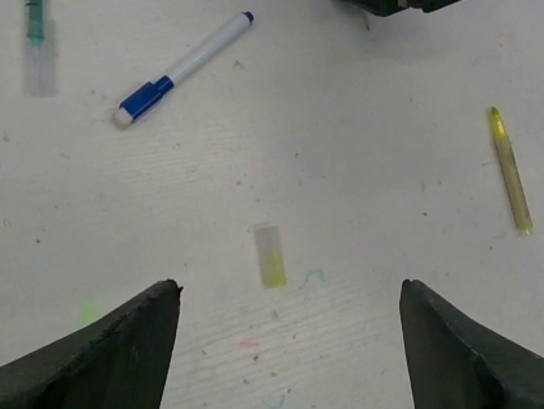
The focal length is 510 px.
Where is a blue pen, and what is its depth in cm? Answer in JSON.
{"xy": [150, 93], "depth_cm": 29.7}
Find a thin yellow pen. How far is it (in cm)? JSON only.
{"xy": [504, 152], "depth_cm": 40.3}
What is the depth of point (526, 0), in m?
0.431
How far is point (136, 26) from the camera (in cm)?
30.7
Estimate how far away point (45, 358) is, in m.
0.089
